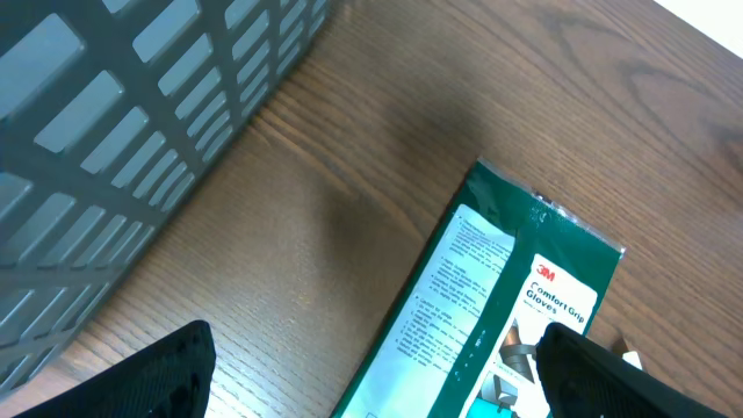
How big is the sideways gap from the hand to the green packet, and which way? right: 104 millimeters
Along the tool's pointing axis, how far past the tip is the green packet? around 159 millimeters
